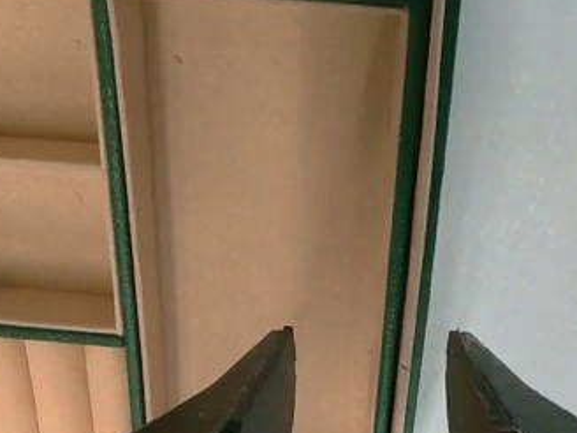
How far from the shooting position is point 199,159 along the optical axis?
170mm

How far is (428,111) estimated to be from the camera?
143 mm

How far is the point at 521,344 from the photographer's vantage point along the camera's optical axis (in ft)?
0.735

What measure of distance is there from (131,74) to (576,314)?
0.510ft

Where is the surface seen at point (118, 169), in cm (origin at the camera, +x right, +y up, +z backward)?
(-3.8, 1.0, -16.2)

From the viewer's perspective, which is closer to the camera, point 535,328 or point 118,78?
point 118,78

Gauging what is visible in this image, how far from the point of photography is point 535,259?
0.213 m

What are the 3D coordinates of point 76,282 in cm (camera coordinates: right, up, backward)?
(-5.6, -1.8, -18.9)

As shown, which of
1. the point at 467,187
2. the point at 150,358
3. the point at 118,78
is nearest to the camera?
the point at 118,78

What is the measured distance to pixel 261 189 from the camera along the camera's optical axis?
0.557ft

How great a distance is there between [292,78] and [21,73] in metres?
0.066

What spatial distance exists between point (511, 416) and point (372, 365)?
84mm

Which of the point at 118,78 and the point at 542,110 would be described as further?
the point at 542,110

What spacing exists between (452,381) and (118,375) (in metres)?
0.096

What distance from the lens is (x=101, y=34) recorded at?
152 millimetres

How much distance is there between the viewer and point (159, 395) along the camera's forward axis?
0.188m

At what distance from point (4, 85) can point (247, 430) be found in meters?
0.121

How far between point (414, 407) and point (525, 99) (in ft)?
0.311

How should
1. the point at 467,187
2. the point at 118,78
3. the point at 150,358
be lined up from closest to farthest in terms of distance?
the point at 118,78 → the point at 150,358 → the point at 467,187

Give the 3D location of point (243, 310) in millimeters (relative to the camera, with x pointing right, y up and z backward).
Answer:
(-11, -25, -182)

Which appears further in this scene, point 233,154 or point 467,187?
point 467,187

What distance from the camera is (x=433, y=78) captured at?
141 mm

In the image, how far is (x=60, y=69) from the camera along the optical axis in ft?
0.567
